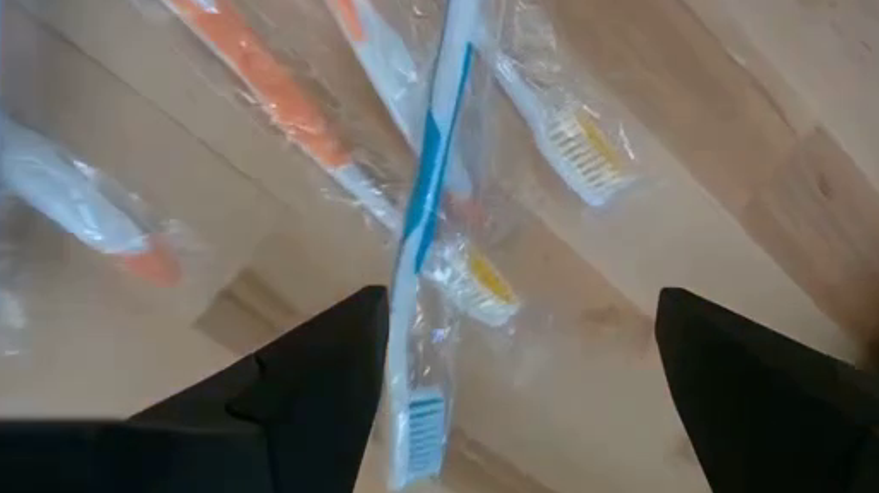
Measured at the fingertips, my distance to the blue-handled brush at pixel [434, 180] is 2 in.
